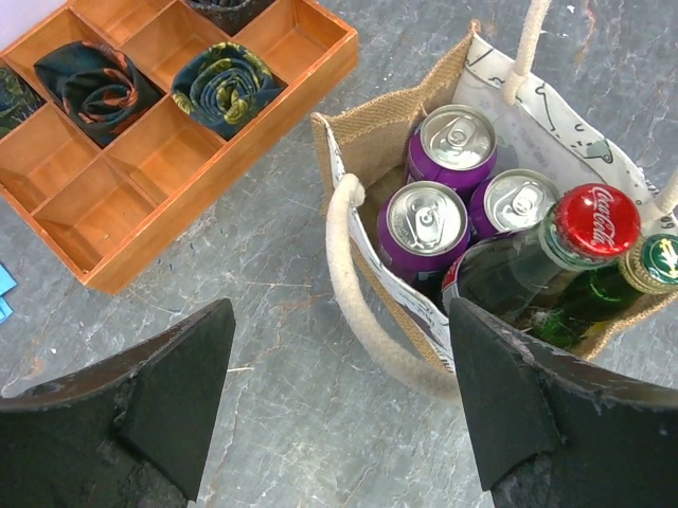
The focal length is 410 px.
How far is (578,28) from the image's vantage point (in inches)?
17.89

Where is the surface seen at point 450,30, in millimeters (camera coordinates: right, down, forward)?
(118, -251, 461)

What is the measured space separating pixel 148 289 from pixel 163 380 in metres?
0.33

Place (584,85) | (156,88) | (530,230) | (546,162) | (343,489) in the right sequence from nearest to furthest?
(530,230), (546,162), (343,489), (156,88), (584,85)

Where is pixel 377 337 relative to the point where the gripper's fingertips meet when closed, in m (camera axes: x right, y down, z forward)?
(0.014, 0.011, 0.000)

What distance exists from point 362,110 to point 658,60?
38.7 centimetres

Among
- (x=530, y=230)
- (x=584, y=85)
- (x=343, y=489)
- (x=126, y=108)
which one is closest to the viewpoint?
(x=530, y=230)

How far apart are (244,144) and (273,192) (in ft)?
0.18

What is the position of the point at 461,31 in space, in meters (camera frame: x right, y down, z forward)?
(0.130, -0.249, 0.460)

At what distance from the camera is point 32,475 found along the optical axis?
57 mm

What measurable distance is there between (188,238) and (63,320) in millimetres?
137

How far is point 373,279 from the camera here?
1.201 ft

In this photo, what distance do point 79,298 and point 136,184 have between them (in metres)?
0.12

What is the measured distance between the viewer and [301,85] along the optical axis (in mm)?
394

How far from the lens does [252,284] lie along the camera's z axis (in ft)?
1.27

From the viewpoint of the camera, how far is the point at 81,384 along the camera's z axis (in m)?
0.08

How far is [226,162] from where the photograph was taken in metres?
0.38

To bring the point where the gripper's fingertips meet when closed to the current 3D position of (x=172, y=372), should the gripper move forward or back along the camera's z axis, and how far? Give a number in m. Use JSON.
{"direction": "back", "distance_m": 0.053}

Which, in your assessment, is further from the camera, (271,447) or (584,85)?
(584,85)

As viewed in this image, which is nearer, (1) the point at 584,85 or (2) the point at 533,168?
(2) the point at 533,168

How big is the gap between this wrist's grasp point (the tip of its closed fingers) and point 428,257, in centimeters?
13.4

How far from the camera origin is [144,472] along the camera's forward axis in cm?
8.3

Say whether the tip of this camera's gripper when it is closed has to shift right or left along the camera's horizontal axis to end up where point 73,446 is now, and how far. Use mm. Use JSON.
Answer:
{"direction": "left", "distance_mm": 39}

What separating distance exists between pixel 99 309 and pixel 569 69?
538 millimetres

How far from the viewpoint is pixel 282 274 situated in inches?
15.28

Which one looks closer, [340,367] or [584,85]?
[340,367]

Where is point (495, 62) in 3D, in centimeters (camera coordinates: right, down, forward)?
(9.9, -12.6, 27.1)
